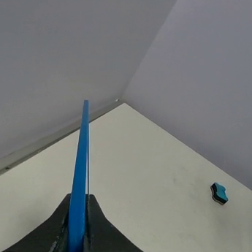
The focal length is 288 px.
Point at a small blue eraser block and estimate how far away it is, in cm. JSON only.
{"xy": [218, 194], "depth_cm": 82.3}
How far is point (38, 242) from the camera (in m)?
0.086
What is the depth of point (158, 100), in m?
1.047
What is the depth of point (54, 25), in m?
0.420
